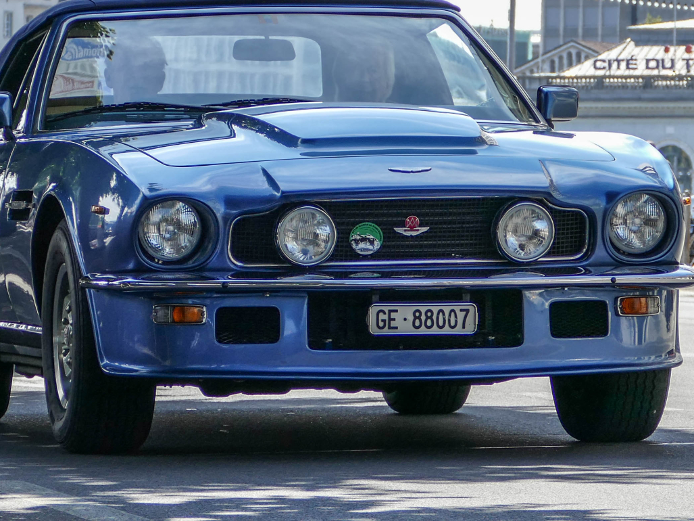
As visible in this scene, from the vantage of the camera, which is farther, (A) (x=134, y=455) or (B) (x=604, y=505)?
(A) (x=134, y=455)

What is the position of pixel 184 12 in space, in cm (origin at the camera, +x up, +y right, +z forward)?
(93, -61, 1028)

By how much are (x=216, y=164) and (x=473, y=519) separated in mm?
1904

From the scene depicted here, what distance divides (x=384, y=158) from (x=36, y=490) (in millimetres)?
1607

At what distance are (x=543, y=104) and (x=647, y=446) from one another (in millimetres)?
1593

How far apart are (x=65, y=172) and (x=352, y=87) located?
125cm

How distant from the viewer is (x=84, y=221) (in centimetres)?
904

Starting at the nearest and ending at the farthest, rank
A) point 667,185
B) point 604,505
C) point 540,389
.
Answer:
point 604,505
point 667,185
point 540,389

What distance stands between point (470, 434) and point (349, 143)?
71.8 inches

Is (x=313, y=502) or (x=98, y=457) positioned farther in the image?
(x=98, y=457)

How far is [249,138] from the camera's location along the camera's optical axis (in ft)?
30.0

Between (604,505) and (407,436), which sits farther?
(407,436)

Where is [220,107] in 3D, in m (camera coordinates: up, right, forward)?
(0.55, -0.46, 9.83)

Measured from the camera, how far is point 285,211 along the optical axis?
8763 millimetres

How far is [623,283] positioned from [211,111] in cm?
166

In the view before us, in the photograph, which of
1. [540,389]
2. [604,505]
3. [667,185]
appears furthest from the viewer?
[540,389]

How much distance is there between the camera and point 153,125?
31.6ft

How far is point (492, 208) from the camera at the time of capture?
8924 mm

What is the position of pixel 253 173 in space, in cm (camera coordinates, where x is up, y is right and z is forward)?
(28, -30, 882)

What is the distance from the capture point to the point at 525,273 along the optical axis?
8958 mm

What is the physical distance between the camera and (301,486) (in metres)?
8.40

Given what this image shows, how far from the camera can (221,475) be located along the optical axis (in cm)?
875

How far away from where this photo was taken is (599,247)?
29.8 ft
